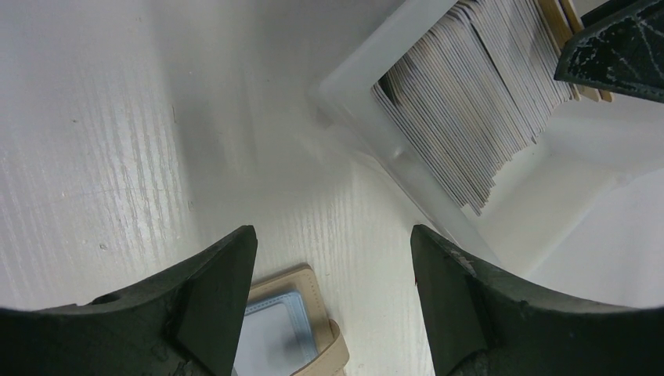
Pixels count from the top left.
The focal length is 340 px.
**What distance is the spot at <210, 26> from the camera at? In centimetres, please. Tell me briefly.**
Roughly 14.5 centimeters from the viewpoint.

**Which of these is closer to the viewer: the spot at <119, 179> or the spot at <593, 247>? Tell me briefly.**
The spot at <119, 179>.

**Let me know the depth of the spot at <138, 204>. In centimetres, please. Tell me briefly.**
Roughly 15.5 centimeters.

**Guess how far the spot at <295, 238> is from the lens. In centimetres, please. Answer in a sentence.**
I'd estimate 18.5 centimeters.

**Depth to the spot at <406, 27>, please. In centimetres, please. Tell me briefly.**
Maybe 9.4 centimeters.

**Estimate how far from the lens the spot at <279, 99> is. In centimetres, please. Tell me briefly.**
Looks like 16.3 centimeters.

